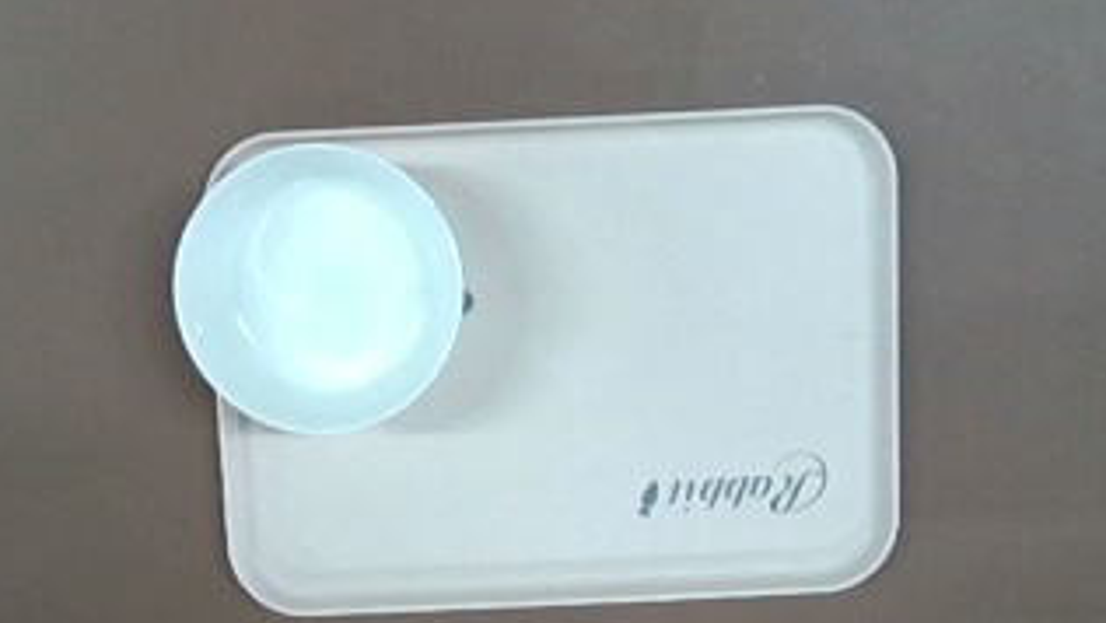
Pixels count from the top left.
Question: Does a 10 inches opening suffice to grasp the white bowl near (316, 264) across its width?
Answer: Yes

